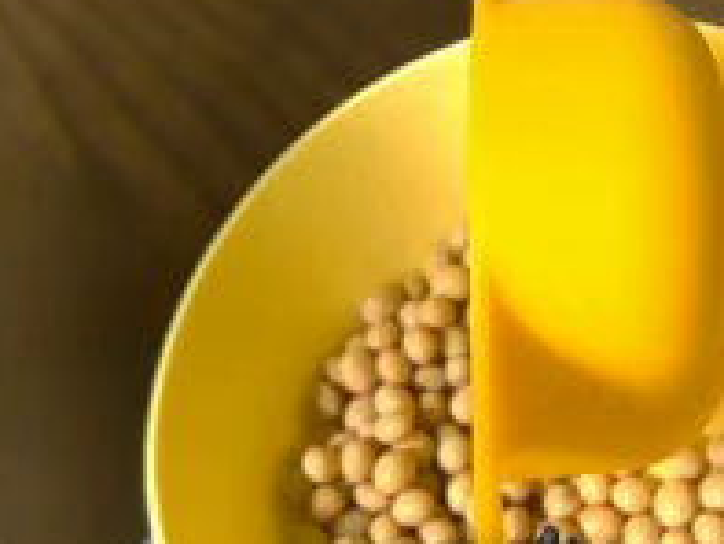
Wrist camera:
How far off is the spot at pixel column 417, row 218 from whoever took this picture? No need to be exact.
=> About 0.20 metres
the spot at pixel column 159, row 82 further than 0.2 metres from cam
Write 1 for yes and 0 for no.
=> 1
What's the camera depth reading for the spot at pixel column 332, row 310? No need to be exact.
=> About 0.21 metres
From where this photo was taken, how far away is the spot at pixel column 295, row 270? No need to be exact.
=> About 0.20 metres
